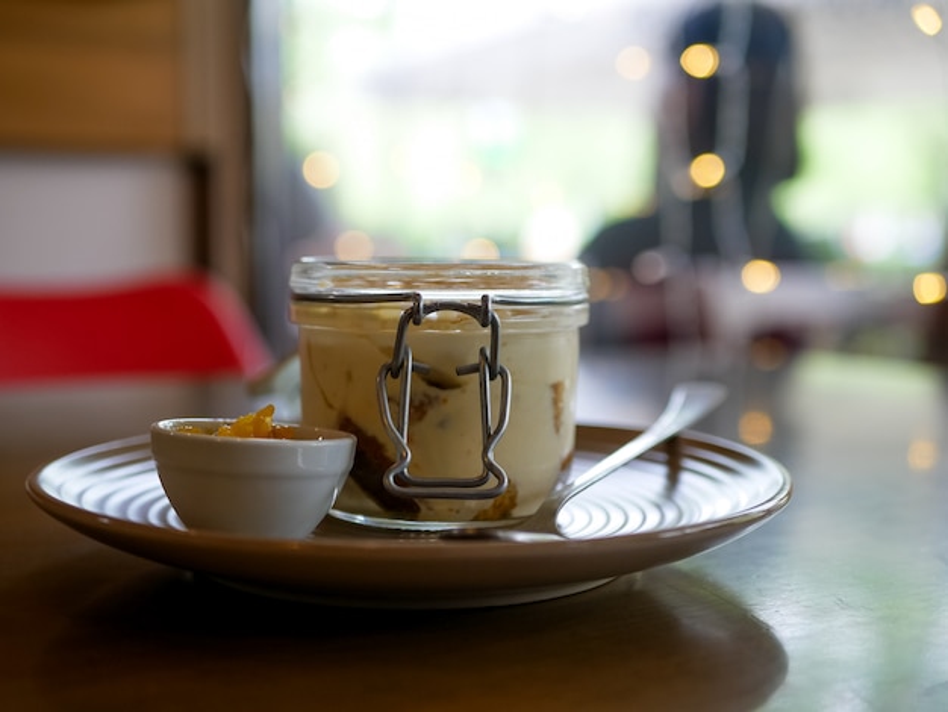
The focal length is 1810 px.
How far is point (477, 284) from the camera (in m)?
0.559
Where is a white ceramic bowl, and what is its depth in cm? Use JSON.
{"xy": [250, 477], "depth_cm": 50.2}
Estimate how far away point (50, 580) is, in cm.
52.7
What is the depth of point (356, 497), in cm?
55.8
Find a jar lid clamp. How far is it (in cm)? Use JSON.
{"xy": [405, 394], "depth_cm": 52.8}
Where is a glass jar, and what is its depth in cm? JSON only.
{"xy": [444, 382], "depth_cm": 54.8}
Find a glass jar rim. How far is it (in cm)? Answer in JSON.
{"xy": [438, 282], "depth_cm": 55.8}
